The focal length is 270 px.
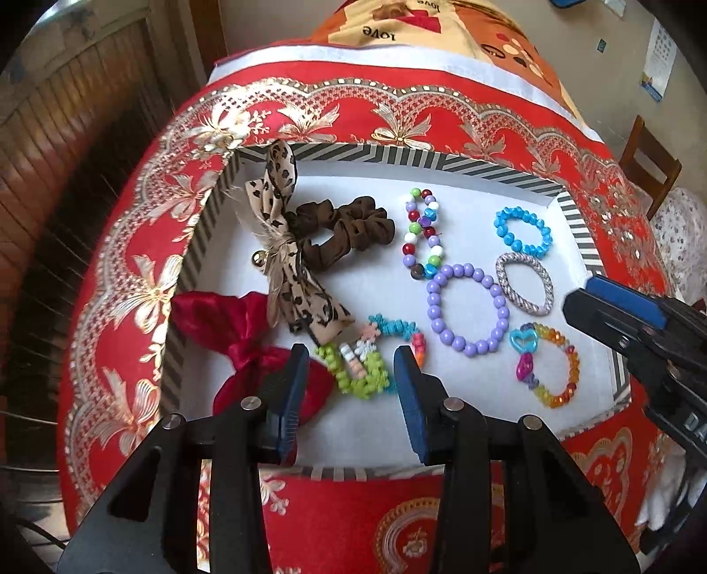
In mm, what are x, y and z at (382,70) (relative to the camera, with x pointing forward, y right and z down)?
(273, 43, -289)

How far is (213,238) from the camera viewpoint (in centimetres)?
17.5

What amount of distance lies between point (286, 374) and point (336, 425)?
0.234ft

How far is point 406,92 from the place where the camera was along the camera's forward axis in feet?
0.88

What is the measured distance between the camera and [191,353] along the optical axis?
143 millimetres

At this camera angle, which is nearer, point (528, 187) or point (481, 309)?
point (481, 309)

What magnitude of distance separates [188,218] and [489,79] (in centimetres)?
43.4

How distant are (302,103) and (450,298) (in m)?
0.27

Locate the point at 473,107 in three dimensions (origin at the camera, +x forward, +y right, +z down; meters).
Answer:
(0.269, 0.161, -0.237)

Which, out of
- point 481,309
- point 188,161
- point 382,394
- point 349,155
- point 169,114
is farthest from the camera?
point 169,114

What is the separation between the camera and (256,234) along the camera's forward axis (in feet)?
0.61

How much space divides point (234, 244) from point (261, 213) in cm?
3.2

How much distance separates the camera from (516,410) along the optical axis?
14.9 centimetres

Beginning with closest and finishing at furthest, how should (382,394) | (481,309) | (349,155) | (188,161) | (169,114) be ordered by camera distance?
(382,394) → (481,309) → (349,155) → (188,161) → (169,114)

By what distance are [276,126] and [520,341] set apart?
0.32 m

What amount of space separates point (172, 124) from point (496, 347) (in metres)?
0.44

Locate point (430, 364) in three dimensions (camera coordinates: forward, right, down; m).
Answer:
(0.164, 0.051, 0.048)

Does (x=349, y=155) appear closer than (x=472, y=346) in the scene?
No

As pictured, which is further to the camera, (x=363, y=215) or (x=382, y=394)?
(x=363, y=215)

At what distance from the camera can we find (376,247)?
20.0cm

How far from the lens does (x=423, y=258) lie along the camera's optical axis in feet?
0.65

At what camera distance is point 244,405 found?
76 mm

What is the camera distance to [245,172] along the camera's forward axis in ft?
0.69
